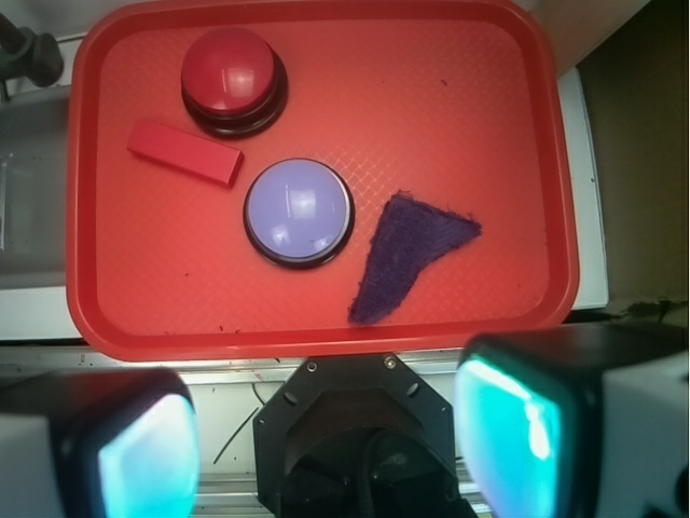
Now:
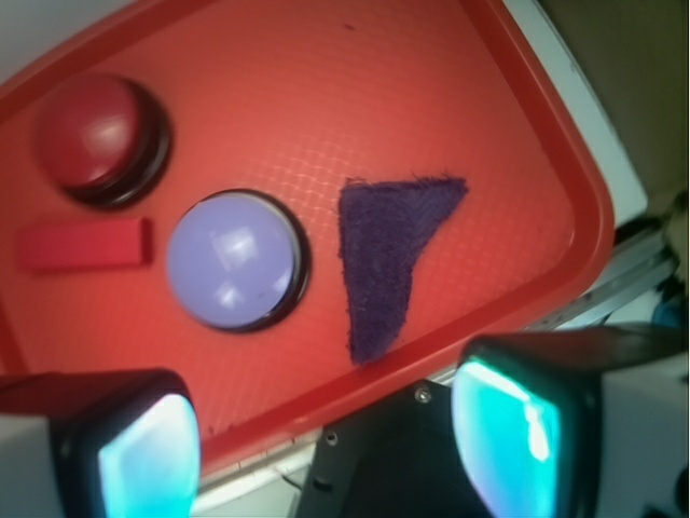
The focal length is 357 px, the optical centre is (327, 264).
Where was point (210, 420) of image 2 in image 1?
[223, 321]
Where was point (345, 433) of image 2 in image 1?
[322, 368]
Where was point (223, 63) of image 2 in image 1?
[344, 67]
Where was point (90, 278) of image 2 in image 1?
[178, 179]
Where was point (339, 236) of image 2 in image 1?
[375, 228]
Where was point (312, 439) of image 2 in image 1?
[294, 363]
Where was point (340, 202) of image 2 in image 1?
[387, 203]
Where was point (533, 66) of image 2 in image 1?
[562, 167]
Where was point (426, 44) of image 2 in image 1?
[494, 119]
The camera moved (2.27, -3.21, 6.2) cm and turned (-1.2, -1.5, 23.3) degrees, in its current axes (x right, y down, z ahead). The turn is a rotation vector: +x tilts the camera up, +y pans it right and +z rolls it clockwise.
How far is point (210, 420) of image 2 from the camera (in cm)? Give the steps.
Match in image 1: (223, 321)
Lens distortion: small
Corrected for the turn = (223, 321) rotated by (1.2, 1.5, -23.3) degrees = (262, 347)
Parallax in y = 347 − 420 = -73 px
Pixels from centre = 347 − 264 = 83 px
Depth = (focal length × move down − pixels from centre × move ahead) / parallax = (357 × (-3.21) − 83 × 6.2) / (-73) = (-1145.97 − 514.6) / (-73) = -1660.57 / (-73) = 22.7 cm
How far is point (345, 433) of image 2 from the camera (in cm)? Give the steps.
Match in image 1: (322, 368)
Lens distortion: small
Corrected for the turn = (322, 368) rotated by (1.2, 1.5, -23.3) degrees = (371, 352)
Parallax in y = 352 − 433 = -81 px
Pixels from centre = 352 − 264 = 88 px
Depth = (focal length × move down − pixels from centre × move ahead) / parallax = (357 × (-3.21) − 88 × 6.2) / (-81) = (-1145.97 − 545.6) / (-81) = -1691.57 / (-81) = 20.9 cm
